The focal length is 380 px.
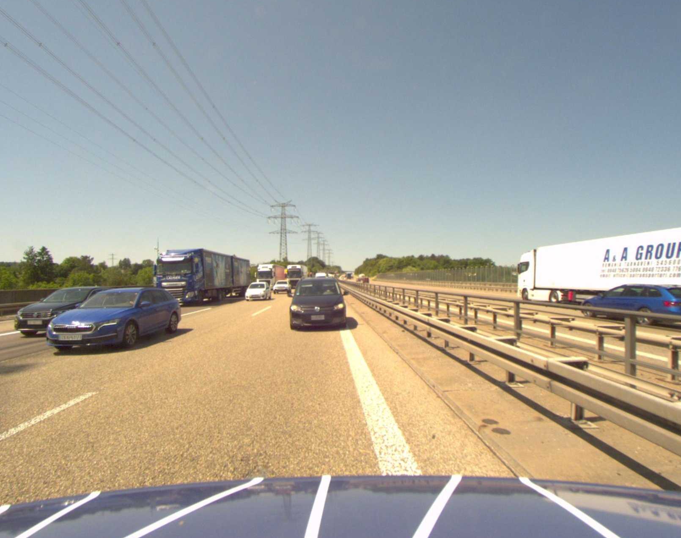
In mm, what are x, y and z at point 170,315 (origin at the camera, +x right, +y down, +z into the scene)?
(-5221, 1426, 11476)

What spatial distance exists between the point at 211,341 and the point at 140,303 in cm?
214

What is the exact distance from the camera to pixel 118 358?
8.54 metres

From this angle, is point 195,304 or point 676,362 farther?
point 195,304

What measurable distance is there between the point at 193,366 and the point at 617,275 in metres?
22.0

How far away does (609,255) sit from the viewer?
70.3ft

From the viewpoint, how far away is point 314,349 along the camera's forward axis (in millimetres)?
9089

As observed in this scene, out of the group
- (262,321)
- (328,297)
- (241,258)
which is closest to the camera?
(328,297)

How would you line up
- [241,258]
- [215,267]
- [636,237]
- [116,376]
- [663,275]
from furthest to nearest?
1. [241,258]
2. [215,267]
3. [636,237]
4. [663,275]
5. [116,376]

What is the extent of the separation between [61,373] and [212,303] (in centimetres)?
2261

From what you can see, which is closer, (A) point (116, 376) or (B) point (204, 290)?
(A) point (116, 376)

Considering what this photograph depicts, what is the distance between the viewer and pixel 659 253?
60.3 ft

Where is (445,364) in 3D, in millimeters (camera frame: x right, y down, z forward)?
(1838, 1715, 6905)

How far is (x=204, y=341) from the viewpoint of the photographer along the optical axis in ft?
35.1

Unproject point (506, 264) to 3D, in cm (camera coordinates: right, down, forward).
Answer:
(2183, -44, 5224)

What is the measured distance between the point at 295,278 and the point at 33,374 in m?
54.9

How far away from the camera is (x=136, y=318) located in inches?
374

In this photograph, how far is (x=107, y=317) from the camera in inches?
348

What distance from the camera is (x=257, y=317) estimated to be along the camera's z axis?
17.4 metres

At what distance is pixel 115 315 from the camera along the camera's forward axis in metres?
9.07

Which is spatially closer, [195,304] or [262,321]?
[262,321]

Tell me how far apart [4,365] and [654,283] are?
2433 centimetres

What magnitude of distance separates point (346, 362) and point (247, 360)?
214cm
